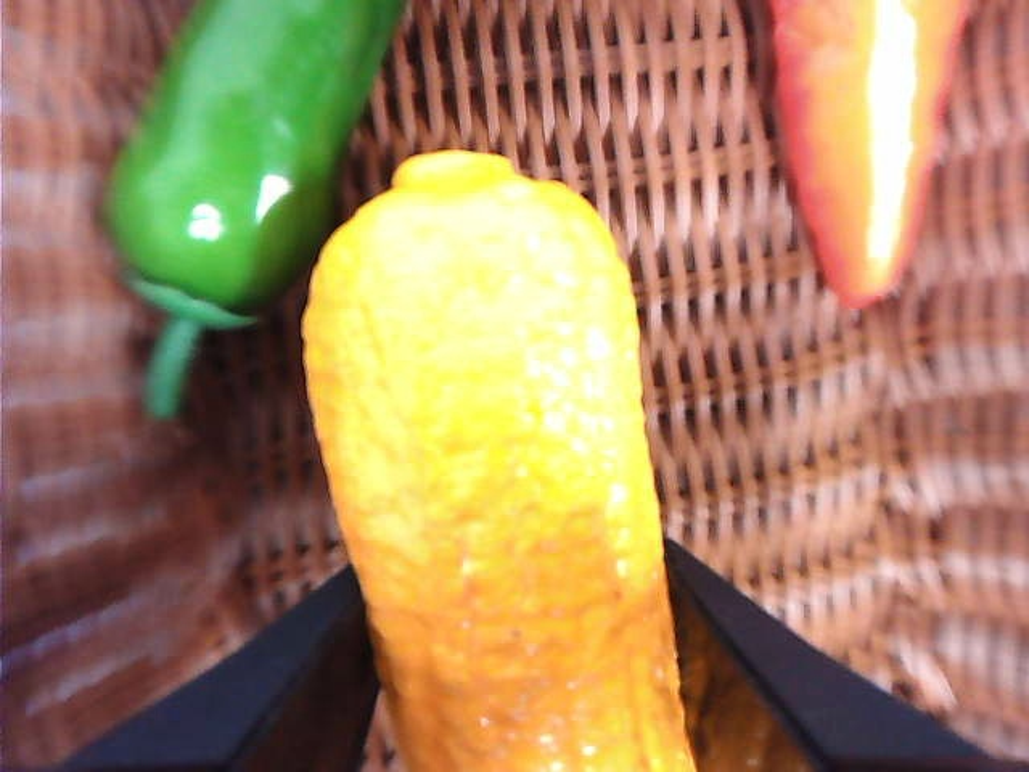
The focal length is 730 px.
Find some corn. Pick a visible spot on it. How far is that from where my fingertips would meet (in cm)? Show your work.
Where the fingertips would meet: at (532, 562), depth ≈ 12.3 cm
Corn: at (483, 451), depth ≈ 8.6 cm
Forward = object depth − fingertip depth = 8.6 − 12.3 = -3.7 cm
Right of the fingertips ≈ -0.6 cm
Down from the fingertips ≈ -2.2 cm
Straight-line distance = √(forward² + right² + down²) = √((-3.7)² + (-0.6)² + (-2.2)²) = 4.3 cm
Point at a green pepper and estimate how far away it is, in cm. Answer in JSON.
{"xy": [243, 145], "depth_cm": 11.0}
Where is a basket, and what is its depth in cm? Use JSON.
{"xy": [724, 402], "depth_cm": 14.7}
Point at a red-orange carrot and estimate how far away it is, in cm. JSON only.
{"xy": [862, 129], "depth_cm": 12.4}
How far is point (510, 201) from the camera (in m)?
0.088
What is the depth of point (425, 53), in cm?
13.8
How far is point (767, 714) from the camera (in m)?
0.078
